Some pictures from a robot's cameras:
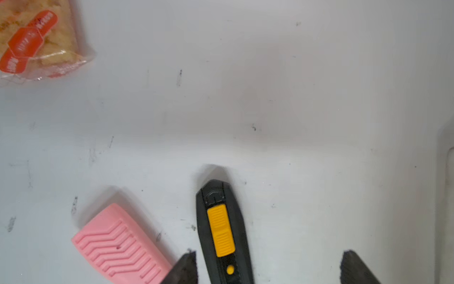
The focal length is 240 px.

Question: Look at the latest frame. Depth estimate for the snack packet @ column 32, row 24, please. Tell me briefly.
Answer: Somewhere near 0.194 meters.

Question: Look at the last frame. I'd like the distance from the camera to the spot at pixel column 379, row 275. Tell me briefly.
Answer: 0.182 meters, roughly.

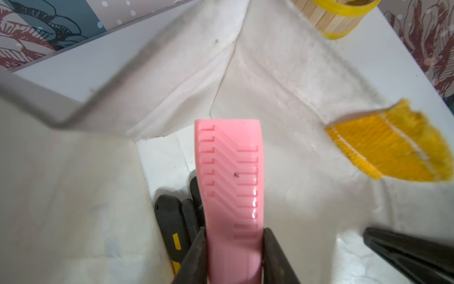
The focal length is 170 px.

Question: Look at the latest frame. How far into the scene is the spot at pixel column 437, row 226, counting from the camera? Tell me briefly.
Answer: Close to 0.076 meters.

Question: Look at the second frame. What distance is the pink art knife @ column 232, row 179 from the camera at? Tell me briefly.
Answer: 0.081 meters, roughly.

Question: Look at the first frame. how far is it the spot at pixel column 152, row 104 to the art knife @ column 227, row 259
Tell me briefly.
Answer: Roughly 0.125 meters in a straight line.

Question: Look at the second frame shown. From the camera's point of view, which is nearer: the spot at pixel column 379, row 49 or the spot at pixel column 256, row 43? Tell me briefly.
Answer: the spot at pixel column 256, row 43

